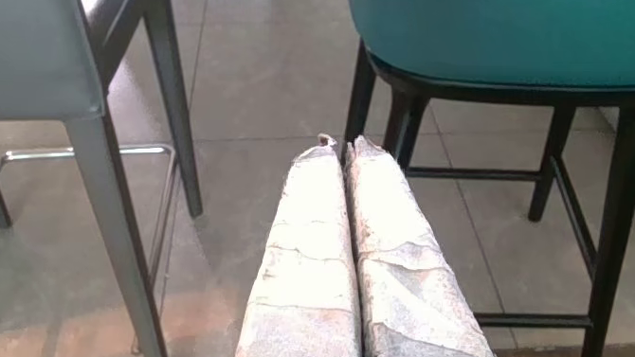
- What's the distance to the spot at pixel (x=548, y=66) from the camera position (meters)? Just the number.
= 0.628
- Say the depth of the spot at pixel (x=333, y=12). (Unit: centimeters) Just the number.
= 202.3
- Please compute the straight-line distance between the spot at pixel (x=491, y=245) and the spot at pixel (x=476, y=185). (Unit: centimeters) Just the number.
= 18.4
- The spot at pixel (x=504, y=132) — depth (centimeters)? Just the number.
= 155.5
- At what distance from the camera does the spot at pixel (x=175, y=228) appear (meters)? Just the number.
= 1.272
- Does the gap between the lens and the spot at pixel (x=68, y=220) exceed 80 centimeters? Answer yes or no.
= Yes
